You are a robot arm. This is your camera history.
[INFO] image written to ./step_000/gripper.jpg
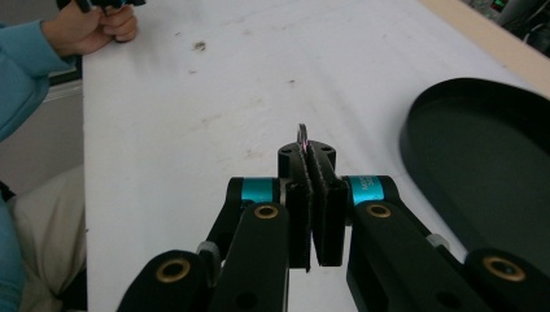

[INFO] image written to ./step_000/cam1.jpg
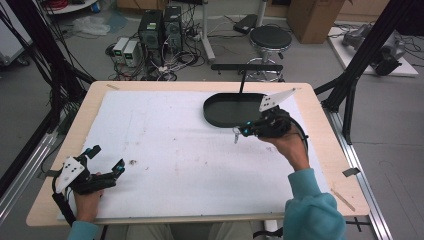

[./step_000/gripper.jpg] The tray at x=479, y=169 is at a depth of 27 centimetres.
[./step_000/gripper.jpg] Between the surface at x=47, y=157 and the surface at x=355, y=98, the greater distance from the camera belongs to the surface at x=47, y=157.
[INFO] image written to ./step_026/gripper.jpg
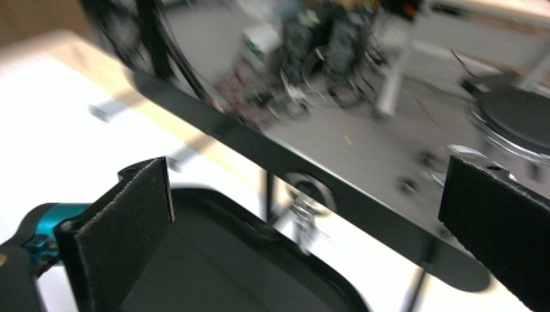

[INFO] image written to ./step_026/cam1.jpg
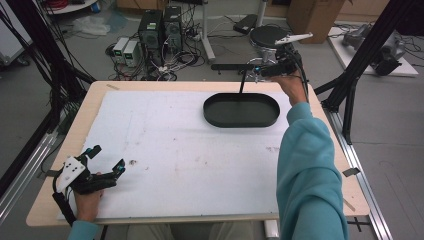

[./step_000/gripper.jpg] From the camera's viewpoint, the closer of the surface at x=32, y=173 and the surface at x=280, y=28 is the surface at x=280, y=28.
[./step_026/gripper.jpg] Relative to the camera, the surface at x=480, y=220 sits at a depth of 8 centimetres.
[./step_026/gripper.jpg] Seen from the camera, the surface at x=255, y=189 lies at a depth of 36 centimetres.
